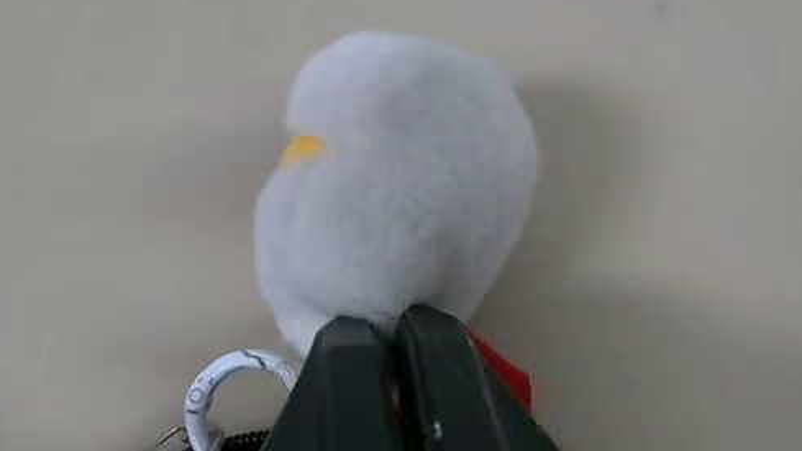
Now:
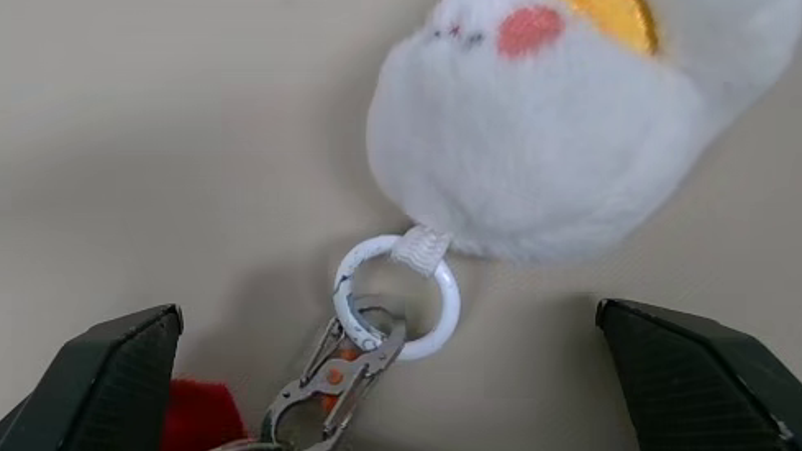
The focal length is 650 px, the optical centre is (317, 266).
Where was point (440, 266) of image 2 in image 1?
moved
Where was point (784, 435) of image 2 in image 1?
on the gripper
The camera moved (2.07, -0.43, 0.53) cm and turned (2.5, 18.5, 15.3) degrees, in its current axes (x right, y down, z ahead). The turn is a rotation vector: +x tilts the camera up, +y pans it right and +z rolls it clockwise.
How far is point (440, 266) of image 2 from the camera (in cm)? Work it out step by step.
Match in image 1: it moved, so can't triangulate
Estimated depth ≈ 11.3 cm
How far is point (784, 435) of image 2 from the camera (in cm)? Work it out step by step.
Match in image 1: it moves with the camera, so can't triangulate
Estimated depth ≈ 6.4 cm
